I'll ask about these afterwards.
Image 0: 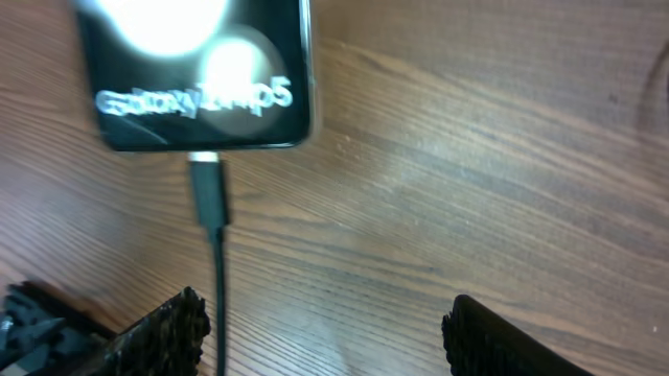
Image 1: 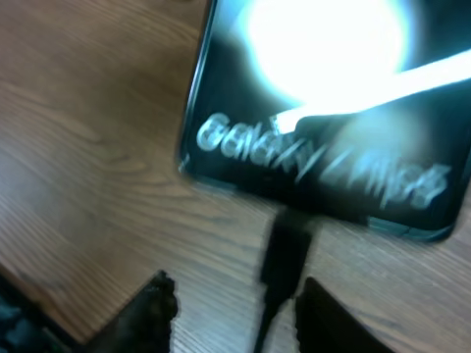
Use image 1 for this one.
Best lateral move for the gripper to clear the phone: left.
